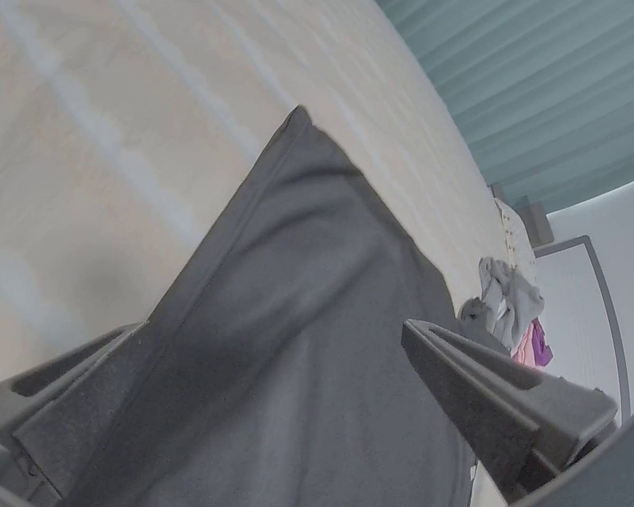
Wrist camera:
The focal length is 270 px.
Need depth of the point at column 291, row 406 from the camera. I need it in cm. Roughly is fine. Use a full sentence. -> Looking through the camera, the point at column 291, row 406 is about 16 centimeters away.
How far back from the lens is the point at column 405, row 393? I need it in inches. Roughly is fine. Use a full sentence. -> Along the camera's viewing axis, the point at column 405, row 393 is 10 inches out.
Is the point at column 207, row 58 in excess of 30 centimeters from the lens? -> no
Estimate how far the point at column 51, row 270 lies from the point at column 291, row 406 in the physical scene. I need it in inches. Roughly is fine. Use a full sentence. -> The direct distance between the point at column 291, row 406 and the point at column 51, row 270 works out to 6 inches.
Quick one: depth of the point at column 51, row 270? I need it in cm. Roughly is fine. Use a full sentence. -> The camera is separated from the point at column 51, row 270 by 8 centimeters.
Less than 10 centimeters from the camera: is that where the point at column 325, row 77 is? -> no
